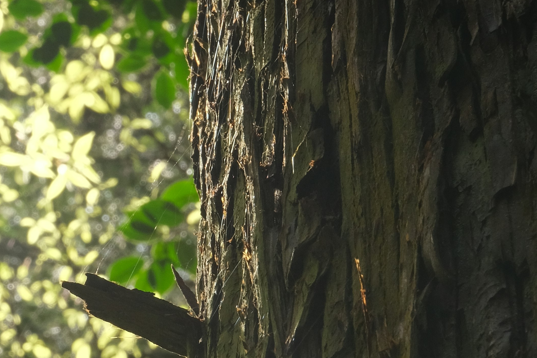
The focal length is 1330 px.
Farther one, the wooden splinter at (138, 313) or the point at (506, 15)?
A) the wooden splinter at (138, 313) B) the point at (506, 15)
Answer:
A
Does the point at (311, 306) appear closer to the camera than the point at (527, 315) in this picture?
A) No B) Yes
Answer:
A
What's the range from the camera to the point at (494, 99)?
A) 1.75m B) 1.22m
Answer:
B
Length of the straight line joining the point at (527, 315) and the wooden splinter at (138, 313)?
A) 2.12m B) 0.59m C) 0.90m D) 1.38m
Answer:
B
